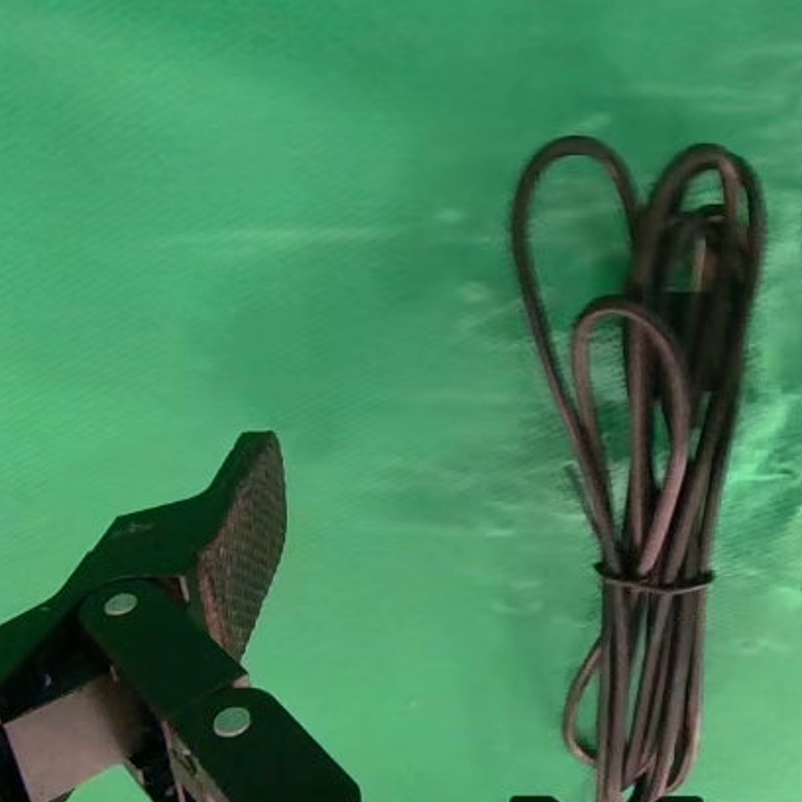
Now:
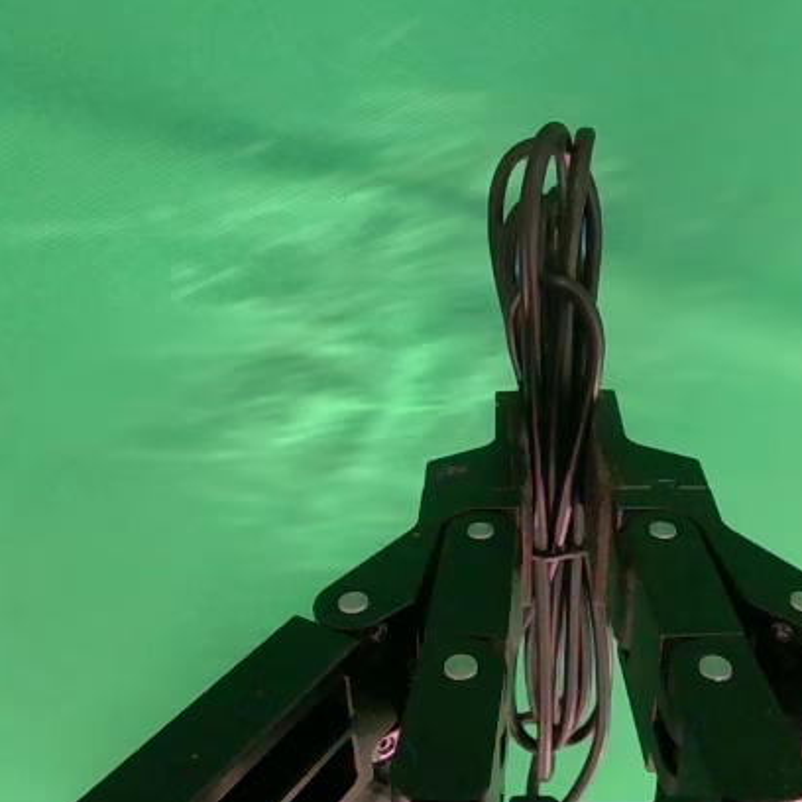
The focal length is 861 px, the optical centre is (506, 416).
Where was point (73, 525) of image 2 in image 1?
[301, 609]
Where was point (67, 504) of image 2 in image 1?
[295, 584]
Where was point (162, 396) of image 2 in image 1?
[424, 456]
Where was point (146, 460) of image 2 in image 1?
[397, 535]
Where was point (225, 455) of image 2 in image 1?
[497, 530]
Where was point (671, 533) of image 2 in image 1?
on the gripper
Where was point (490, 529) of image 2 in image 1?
on the gripper
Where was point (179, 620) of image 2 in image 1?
[420, 720]
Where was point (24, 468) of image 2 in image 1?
hidden
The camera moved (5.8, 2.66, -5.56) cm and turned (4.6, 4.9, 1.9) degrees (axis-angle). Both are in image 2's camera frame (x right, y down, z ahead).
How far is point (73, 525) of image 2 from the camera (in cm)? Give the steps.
Same point in image 1: (301, 609)
Lens distortion: small
Without the rotation = (301, 609) rotated by (-4.6, -4.9, -1.9) degrees = (224, 697)
Shift in y = 697 - 525 = 172 px
Pixels from centre = 697 - 416 = 281 px
Depth = (focal length · move down - pixels from centre · move ahead) / shift = (861 · 2.66 - 281 · (-5.56)) / 172 = (2290.26 - (-1562.36)) / 172 = 3852.62 / 172 = 22.4 cm
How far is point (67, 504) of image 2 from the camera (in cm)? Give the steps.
Same point in image 1: (295, 584)
Lens distortion: small
Without the rotation = (295, 584) rotated by (-4.6, -4.9, -1.9) degrees = (217, 671)
Shift in y = 671 - 504 = 167 px
Pixels from centre = 671 - 416 = 255 px
Depth = (focal length · move down - pixels from centre · move ahead) / shift = (861 · 2.66 - 255 · (-5.56)) / 167 = (2290.26 - (-1417.8)) / 167 = 3708.06 / 167 = 22.2 cm
